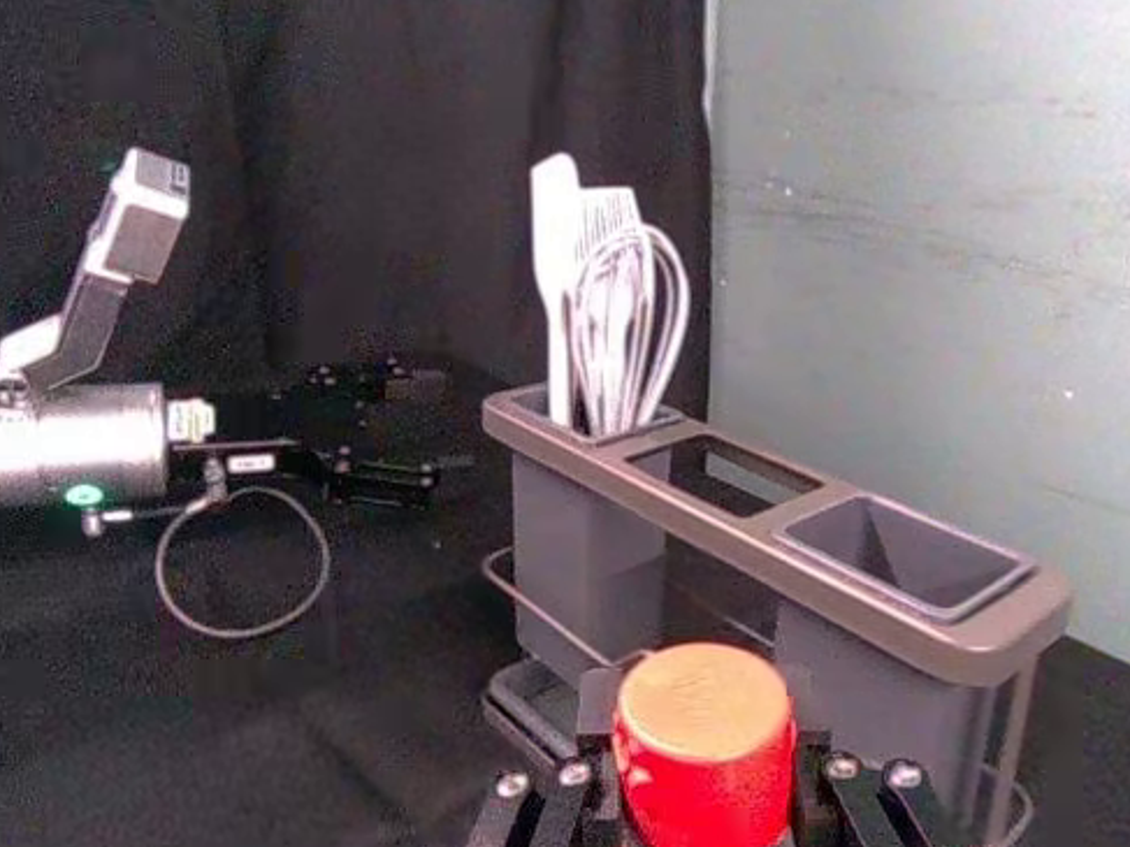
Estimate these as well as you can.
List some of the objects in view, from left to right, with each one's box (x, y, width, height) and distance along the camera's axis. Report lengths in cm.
white spatula: [531, 153, 51, 274]; 40.0 cm
white whisk: [571, 225, 118, 211]; 38.7 cm

